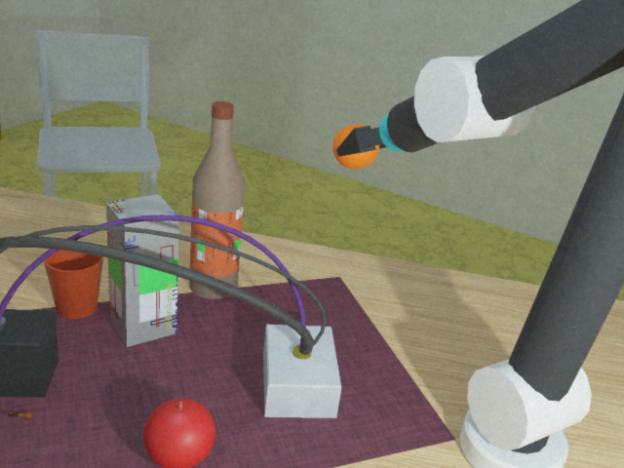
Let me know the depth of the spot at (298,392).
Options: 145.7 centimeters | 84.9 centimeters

84.9 centimeters

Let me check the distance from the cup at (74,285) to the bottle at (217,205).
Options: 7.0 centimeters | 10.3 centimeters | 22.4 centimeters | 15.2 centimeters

22.4 centimeters

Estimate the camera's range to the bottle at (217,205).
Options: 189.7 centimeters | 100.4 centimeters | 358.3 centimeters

100.4 centimeters

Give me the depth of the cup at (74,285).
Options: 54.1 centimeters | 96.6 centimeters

96.6 centimeters

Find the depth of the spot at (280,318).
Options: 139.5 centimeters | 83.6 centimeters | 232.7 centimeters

83.6 centimeters

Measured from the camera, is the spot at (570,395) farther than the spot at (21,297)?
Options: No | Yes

No

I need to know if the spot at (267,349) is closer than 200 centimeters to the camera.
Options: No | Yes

Yes

